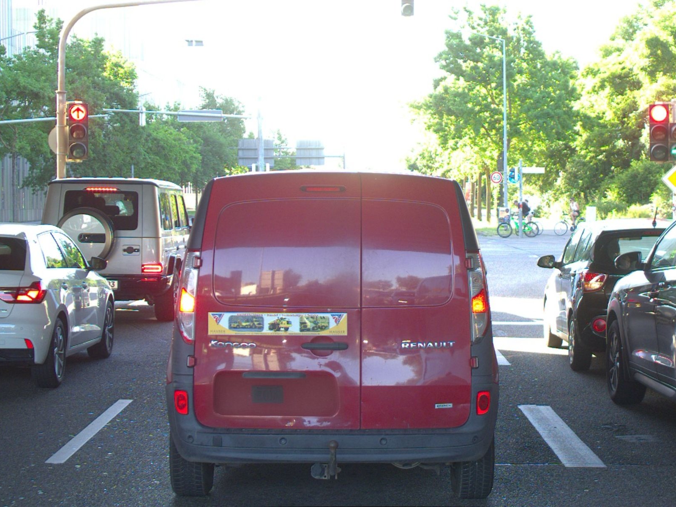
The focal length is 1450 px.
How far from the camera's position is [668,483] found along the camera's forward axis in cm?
858

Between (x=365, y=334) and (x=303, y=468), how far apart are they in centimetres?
73

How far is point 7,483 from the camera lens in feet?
27.3

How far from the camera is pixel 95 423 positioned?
1063cm

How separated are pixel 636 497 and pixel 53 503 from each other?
3.21 meters

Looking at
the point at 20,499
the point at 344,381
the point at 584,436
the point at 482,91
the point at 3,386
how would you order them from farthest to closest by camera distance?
1. the point at 482,91
2. the point at 3,386
3. the point at 584,436
4. the point at 20,499
5. the point at 344,381

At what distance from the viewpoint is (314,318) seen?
7.27 m

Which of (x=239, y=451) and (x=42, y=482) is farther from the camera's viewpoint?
(x=42, y=482)

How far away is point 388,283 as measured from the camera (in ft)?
23.9

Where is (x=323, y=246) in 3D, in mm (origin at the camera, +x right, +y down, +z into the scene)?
(-71, -35, 7308)

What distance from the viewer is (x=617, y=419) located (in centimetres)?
1115

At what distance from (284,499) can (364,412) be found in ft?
2.19

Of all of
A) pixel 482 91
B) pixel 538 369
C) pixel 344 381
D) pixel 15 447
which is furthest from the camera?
pixel 482 91

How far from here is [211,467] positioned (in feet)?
24.1

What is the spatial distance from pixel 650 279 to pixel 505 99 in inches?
2630

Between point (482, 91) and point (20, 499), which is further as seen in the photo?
point (482, 91)

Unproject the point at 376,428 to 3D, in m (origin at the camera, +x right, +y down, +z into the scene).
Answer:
(0.19, 0.87, 7.25)

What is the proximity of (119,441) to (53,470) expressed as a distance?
1.14 m

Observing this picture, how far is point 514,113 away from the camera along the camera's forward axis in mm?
75302

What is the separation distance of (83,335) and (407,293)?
6412 millimetres

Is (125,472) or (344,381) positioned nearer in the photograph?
(344,381)

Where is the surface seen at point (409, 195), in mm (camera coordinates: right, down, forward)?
(364, -290, 7338)

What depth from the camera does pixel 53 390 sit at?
41.1 ft
